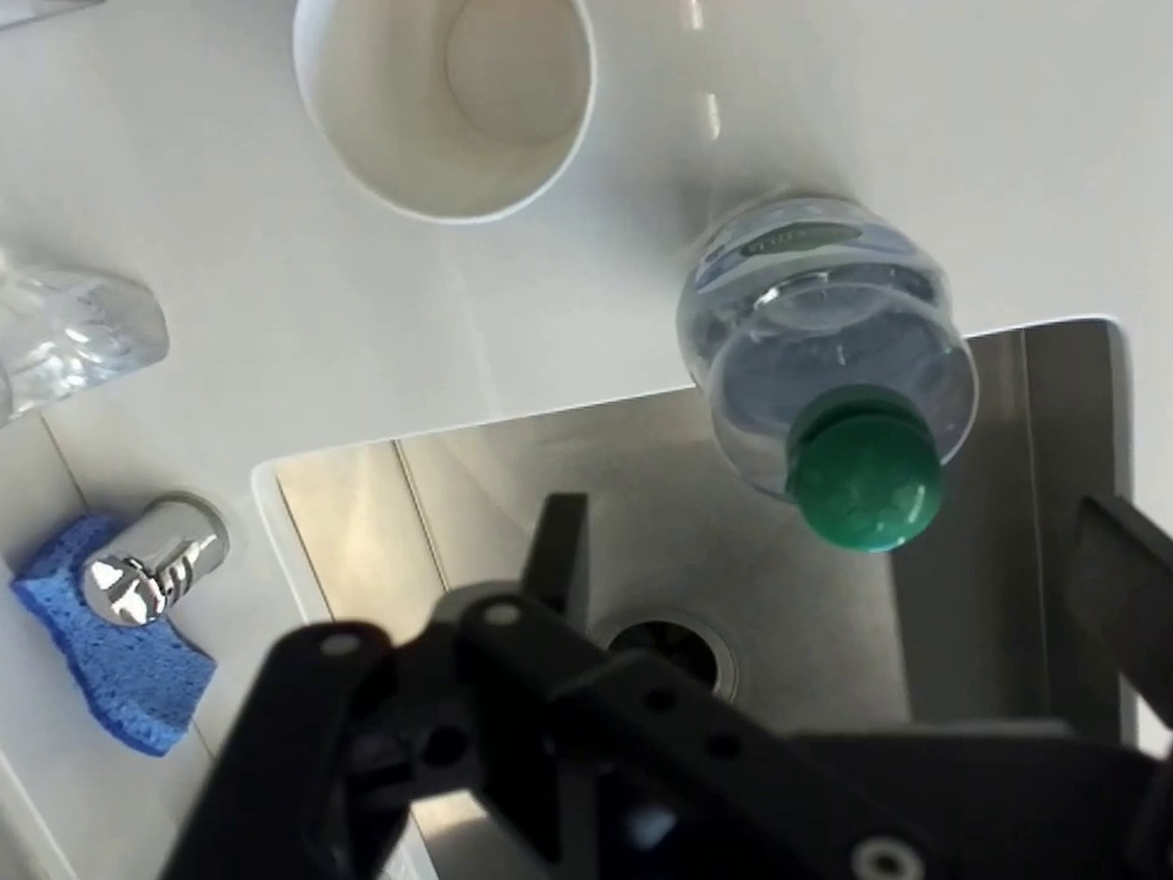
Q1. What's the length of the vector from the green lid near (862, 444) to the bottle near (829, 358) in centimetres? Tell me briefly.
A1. Looks like 3.8 centimeters.

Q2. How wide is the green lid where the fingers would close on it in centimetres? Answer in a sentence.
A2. I'd say 3.0 centimeters.

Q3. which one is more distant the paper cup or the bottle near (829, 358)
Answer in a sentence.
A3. That's the paper cup.

